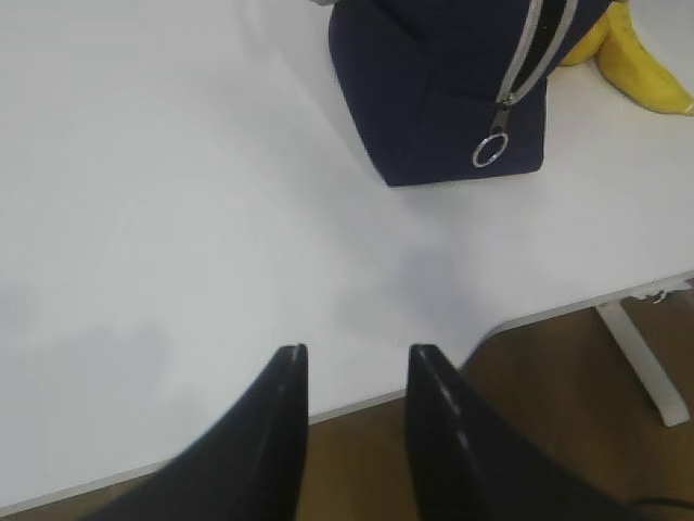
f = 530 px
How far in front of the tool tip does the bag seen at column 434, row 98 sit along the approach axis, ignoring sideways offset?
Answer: About 29 centimeters
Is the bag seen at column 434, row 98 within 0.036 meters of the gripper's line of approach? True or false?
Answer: False
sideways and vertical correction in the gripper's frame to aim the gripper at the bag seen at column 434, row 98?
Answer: Right: 6 centimeters, then up: 3 centimeters
